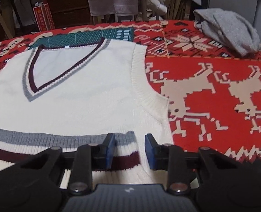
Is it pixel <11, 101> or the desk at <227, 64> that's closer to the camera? pixel <11, 101>
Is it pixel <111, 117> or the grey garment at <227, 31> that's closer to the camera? pixel <111, 117>
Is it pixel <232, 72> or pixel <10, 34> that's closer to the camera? pixel <232, 72>
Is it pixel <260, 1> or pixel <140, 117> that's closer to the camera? pixel <140, 117>
